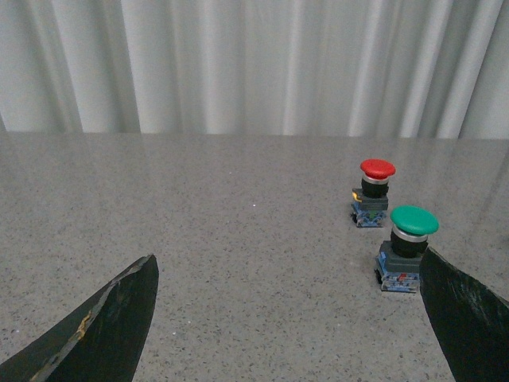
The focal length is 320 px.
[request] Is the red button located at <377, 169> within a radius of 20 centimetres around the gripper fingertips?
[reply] no
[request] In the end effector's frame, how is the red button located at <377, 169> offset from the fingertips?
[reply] right by 12.6 centimetres, down by 8.2 centimetres, forward by 23.7 centimetres
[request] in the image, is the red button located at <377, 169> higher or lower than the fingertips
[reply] higher
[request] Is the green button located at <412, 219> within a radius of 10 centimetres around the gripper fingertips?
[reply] no
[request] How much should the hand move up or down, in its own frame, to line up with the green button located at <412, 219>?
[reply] down by 8.0 centimetres
